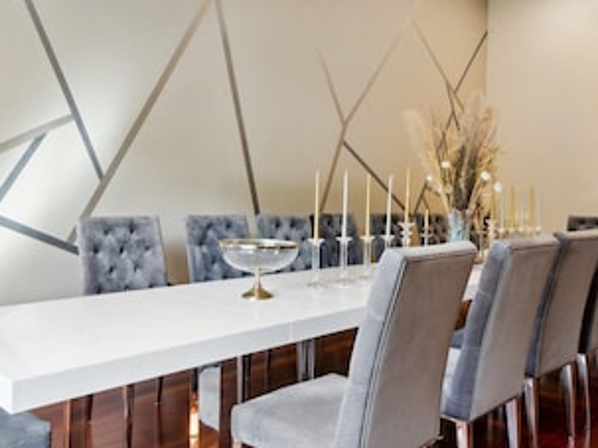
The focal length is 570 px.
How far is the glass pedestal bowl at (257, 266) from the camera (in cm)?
212.5
